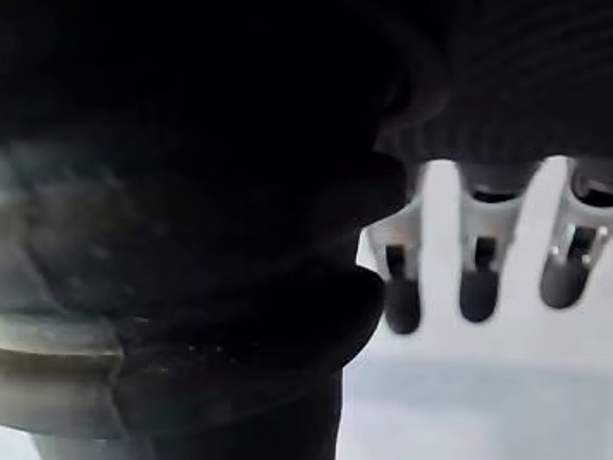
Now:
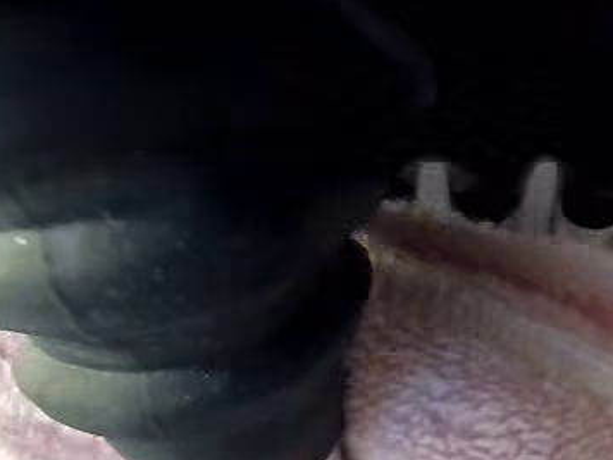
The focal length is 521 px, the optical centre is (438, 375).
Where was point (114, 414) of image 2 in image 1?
moved
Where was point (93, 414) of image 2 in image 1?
moved
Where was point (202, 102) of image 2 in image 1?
on the gripper
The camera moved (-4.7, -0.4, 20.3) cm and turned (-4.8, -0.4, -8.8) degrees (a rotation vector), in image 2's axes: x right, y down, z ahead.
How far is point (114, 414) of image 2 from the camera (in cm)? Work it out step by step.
Match in image 1: it moved, so can't triangulate
Depth ≈ 6.1 cm
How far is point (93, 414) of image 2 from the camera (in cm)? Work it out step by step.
Match in image 1: it moved, so can't triangulate
Depth ≈ 6.1 cm
